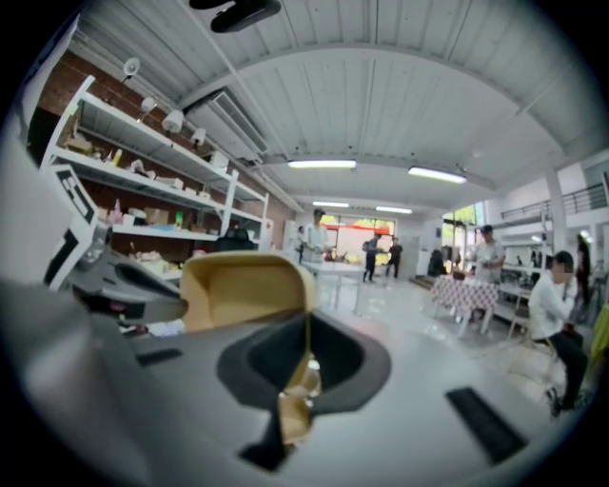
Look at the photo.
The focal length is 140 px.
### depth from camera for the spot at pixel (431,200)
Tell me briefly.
354 centimetres, roughly.

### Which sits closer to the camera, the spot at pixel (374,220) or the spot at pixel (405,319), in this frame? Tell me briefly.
The spot at pixel (405,319), it seems.

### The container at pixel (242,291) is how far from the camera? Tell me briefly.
Looks like 15 centimetres.

